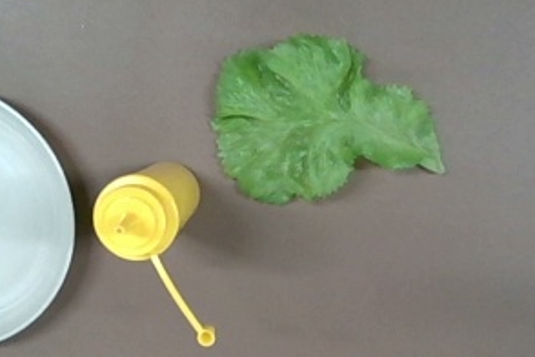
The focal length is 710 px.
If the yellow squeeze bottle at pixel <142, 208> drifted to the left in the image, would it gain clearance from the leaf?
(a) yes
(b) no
a
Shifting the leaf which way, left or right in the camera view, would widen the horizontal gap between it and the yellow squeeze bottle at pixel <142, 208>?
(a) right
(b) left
a
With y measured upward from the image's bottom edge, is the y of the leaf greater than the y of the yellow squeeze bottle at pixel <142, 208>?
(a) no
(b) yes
b
